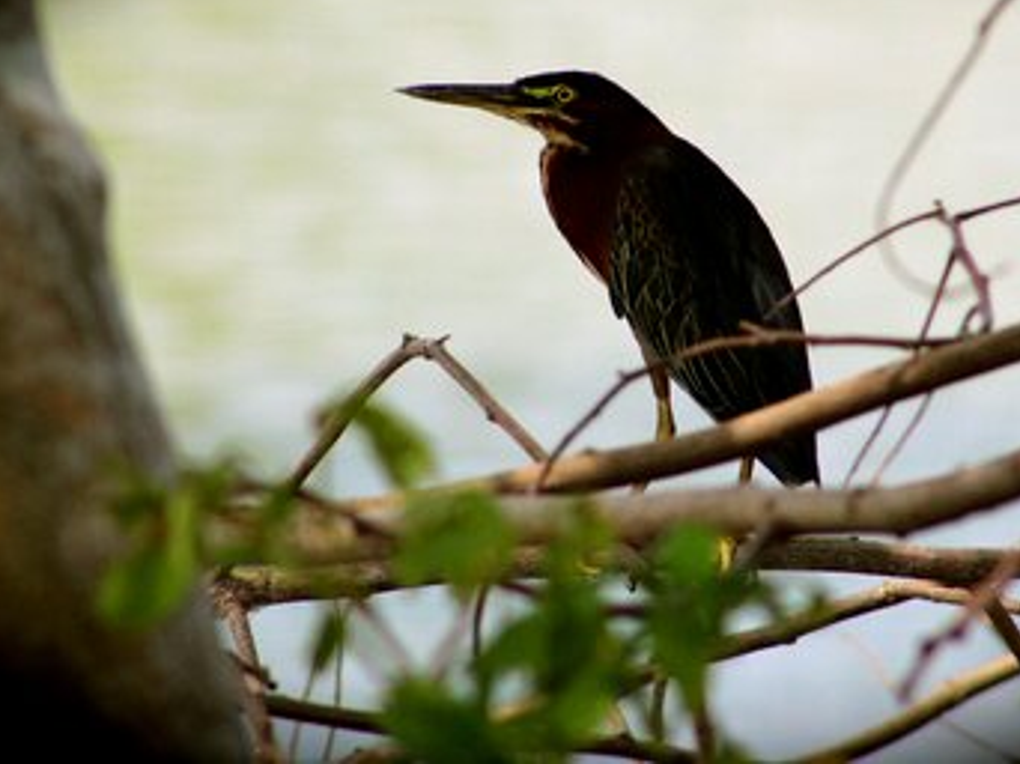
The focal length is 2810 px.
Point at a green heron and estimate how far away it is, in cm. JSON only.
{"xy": [663, 246], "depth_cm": 143.0}
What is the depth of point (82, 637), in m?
0.785
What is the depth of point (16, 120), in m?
0.793
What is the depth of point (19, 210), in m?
0.785
